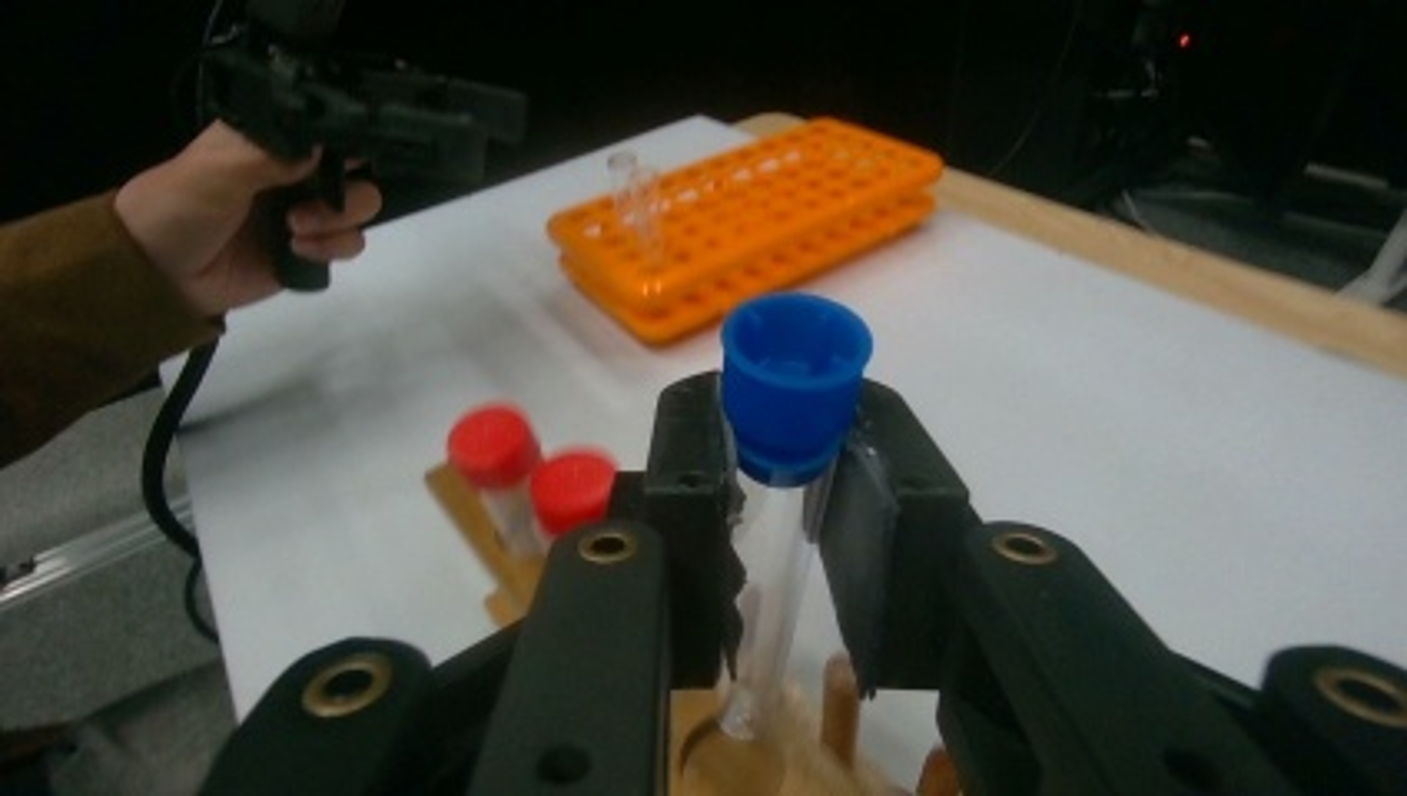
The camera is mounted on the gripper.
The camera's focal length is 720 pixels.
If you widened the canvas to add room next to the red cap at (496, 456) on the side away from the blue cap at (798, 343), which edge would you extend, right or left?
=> left
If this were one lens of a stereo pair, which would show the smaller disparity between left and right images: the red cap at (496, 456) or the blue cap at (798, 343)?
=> the red cap
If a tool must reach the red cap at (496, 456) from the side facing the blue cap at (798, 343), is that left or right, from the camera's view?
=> right
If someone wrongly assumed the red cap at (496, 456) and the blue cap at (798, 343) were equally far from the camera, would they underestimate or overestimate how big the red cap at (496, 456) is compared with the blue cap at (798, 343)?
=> underestimate
